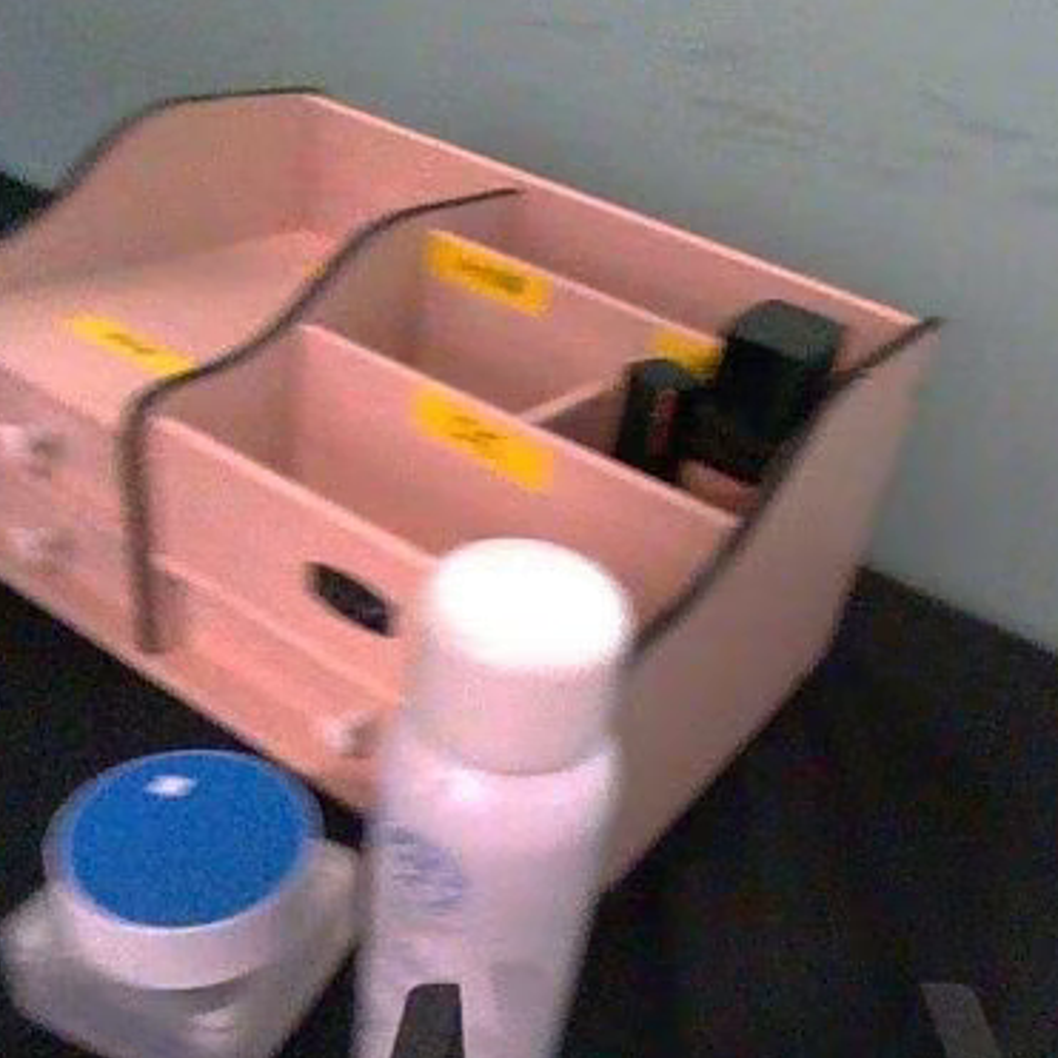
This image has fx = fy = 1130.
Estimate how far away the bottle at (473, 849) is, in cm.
20.7
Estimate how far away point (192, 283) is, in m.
0.410
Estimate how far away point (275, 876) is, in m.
0.239
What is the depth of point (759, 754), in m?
0.387
